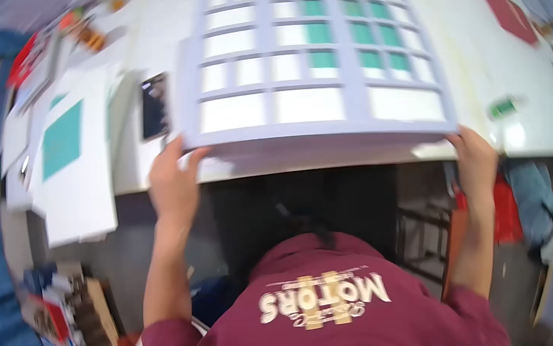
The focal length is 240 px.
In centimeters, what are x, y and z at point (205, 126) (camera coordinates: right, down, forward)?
(-10.4, -7.0, 33.3)

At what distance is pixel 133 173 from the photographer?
1.562 ft

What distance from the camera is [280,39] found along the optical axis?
331mm

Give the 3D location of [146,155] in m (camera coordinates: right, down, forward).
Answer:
(-0.297, -0.043, 0.475)

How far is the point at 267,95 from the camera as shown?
1.047ft

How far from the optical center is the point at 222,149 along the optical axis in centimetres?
43.8

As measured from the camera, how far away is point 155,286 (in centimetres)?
29.1

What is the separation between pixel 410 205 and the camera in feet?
3.540

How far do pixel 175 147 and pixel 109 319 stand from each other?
5.884 feet

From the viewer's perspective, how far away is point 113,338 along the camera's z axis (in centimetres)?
113.5

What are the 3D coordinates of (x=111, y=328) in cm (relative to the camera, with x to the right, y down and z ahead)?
(-126.3, 116.1, 114.6)

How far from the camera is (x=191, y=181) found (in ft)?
0.989

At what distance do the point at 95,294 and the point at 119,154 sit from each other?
151.8 centimetres

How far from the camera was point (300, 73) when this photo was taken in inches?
12.52
